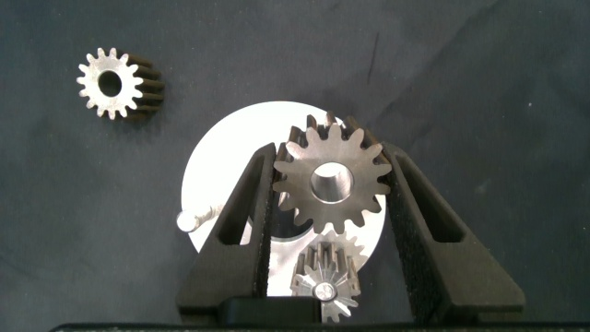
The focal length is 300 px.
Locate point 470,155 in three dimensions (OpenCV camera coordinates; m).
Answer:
(0.110, -0.007, 0.191)

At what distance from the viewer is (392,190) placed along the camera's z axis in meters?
0.103

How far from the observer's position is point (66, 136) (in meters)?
0.213

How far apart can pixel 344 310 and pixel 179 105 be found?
16.9 centimetres

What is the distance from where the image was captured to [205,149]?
0.651 ft

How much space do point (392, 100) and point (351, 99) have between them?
0.026m

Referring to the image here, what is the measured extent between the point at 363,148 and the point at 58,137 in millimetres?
226

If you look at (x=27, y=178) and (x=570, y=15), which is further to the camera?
(x=27, y=178)

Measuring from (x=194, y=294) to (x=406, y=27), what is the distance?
0.186 meters

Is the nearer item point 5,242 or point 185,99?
point 185,99

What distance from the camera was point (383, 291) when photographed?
0.692ft

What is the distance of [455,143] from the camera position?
191 millimetres

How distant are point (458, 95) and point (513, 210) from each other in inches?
3.31

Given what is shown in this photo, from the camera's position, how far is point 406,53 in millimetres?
185

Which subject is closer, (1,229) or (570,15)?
(570,15)

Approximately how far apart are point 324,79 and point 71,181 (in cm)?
19.7

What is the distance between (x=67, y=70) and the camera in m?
0.205

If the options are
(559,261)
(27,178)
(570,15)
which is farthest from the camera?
(27,178)

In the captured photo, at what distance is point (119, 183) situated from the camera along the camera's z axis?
215 millimetres

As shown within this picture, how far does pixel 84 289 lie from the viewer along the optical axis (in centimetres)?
23.1

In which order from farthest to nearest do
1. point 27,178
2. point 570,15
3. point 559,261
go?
point 27,178 > point 559,261 > point 570,15

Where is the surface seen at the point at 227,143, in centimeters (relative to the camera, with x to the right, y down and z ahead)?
(-4.7, -1.5, 19.7)

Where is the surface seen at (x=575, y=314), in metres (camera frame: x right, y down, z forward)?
(0.186, 0.099, 0.201)
